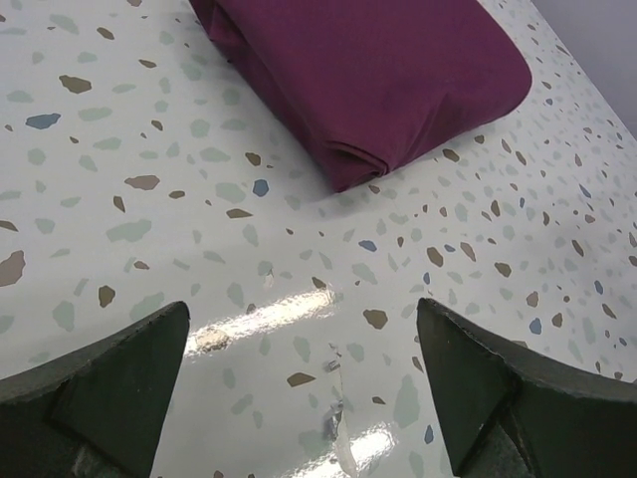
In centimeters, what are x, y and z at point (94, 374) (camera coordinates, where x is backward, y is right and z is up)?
(-8.5, -5.1, -2.9)

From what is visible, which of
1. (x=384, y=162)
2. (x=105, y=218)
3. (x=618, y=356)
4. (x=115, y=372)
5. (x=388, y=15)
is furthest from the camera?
(x=618, y=356)

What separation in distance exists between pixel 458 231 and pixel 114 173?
282 millimetres

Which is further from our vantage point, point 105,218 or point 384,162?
point 384,162

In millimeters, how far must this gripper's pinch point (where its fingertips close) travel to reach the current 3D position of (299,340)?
111

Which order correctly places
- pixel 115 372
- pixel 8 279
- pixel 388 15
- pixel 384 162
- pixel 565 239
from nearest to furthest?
pixel 115 372 < pixel 8 279 < pixel 384 162 < pixel 388 15 < pixel 565 239

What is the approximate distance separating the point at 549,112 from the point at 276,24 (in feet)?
1.440

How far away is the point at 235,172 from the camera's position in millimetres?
288

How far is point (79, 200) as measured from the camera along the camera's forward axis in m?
0.234

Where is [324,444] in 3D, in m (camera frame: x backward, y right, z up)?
(-0.230, 0.000, -0.120)

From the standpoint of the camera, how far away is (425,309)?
0.457 feet

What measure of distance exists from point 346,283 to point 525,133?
0.349 metres

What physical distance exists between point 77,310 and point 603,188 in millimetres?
590

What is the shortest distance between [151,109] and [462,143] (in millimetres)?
308

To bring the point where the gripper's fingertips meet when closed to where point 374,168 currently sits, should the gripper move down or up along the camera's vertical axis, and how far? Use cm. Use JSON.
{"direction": "up", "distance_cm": 7.6}

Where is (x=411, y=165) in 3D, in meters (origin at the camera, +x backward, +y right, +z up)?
(-0.370, 0.082, 0.073)

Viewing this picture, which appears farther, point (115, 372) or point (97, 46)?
point (97, 46)

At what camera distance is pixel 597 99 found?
626 mm

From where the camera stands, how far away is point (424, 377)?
0.905ft

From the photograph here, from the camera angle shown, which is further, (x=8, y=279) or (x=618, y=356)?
(x=618, y=356)

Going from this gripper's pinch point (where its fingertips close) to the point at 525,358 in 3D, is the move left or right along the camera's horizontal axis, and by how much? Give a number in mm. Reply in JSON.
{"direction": "right", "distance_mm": 54}

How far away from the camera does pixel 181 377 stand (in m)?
0.215

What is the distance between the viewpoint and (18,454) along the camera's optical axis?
0.210 ft

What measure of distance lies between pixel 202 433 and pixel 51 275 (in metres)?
0.120

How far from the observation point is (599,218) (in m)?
0.466

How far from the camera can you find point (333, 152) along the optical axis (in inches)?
10.43

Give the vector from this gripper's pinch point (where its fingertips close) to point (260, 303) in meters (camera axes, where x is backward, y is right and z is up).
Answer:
(-0.104, -0.034, -0.015)
